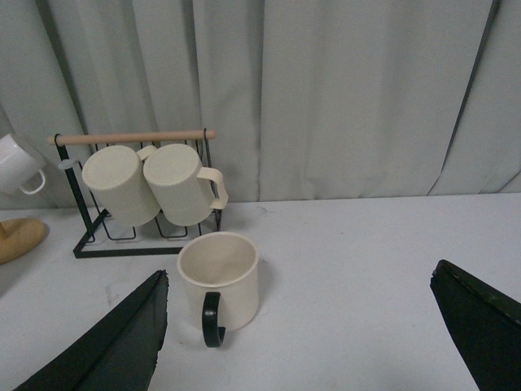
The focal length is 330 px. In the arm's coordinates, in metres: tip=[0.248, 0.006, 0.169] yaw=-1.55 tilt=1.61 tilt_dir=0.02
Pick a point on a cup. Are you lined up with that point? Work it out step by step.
Cup: pixel (217, 262)
Where the gripper would land, going straight down: below the picture
Error right in the picture ≈ -0.074 m
Error up in the picture ≈ 0.268 m
Picture right, in the arm's axes = (cos(yaw), sin(yaw)) = (cos(-1.55), sin(-1.55)) = (0.021, -1.000)
Picture up, in the arm's axes = (-sin(yaw), cos(yaw)) = (1.000, 0.021)
Move = error right × picture right + error up × picture up = -0.074 × (0.021, -1.000) + 0.268 × (1.000, 0.021) = (0.266, 0.080) m
New position = tip + move = (0.248, 0.006) + (0.266, 0.080) = (0.514, 0.086) m
Distance to move = √(0.266² + 0.080²) = 0.278 m
Lined up (within 0.02 m)? 0.278 ≥ 0.02, so no
